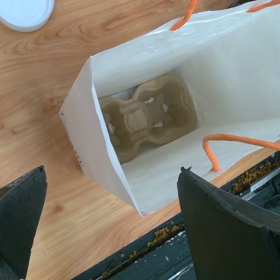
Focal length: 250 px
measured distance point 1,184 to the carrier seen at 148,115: 0.270 metres
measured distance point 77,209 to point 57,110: 0.166 metres
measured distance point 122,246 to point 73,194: 0.129 metres
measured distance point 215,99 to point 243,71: 0.077 metres
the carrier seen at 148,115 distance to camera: 0.458 metres
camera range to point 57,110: 0.403 metres
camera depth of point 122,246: 0.437 metres
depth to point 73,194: 0.408 metres
